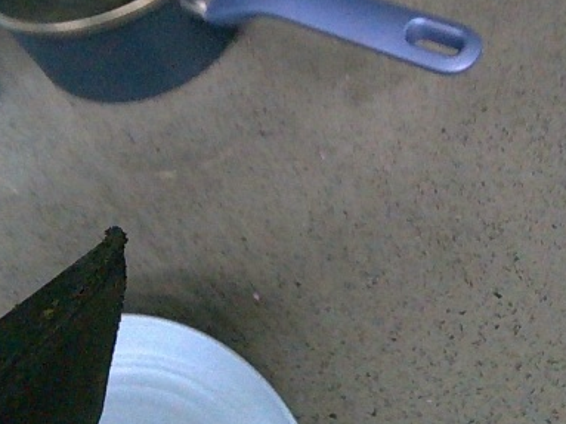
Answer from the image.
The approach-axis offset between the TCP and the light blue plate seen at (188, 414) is 9.9 centimetres.
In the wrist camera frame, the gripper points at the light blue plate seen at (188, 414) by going down.
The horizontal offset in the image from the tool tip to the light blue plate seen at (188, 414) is 6.9 centimetres to the left.
